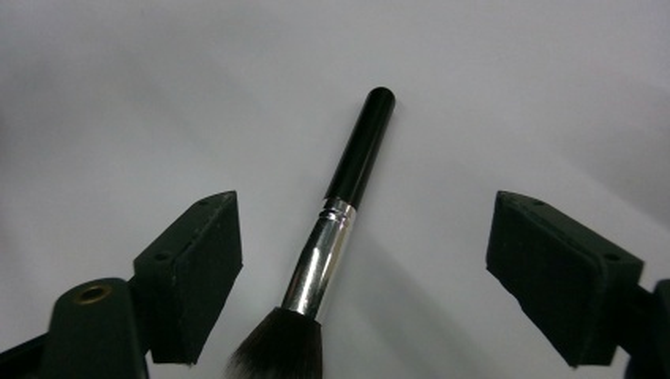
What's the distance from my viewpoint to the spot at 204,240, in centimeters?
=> 7.6 centimeters
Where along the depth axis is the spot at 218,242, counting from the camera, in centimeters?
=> 8.4 centimeters
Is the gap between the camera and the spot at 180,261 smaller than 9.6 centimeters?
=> Yes
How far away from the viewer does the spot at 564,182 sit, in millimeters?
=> 176 millimeters
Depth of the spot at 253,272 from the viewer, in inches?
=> 6.0 inches
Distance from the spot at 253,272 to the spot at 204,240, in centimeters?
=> 8.0 centimeters
